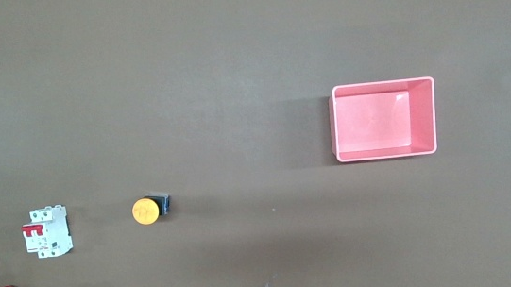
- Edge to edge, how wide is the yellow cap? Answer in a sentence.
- To fit around the yellow cap, the fingers should spread 41 millimeters.
